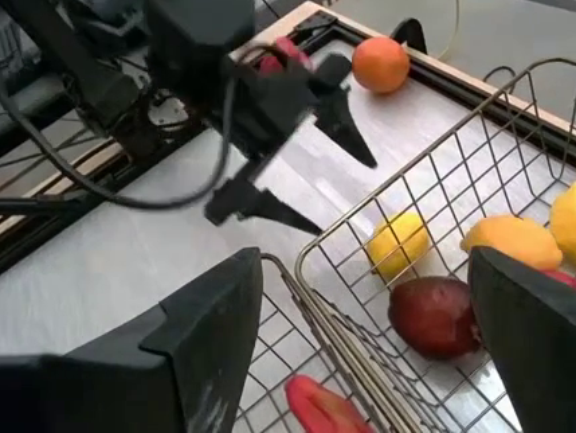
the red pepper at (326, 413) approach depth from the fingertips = 16.9 centimetres
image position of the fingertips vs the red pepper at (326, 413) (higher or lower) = higher
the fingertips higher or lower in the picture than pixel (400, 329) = higher
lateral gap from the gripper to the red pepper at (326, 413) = 0.9 centimetres to the left
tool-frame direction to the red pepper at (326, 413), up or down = down
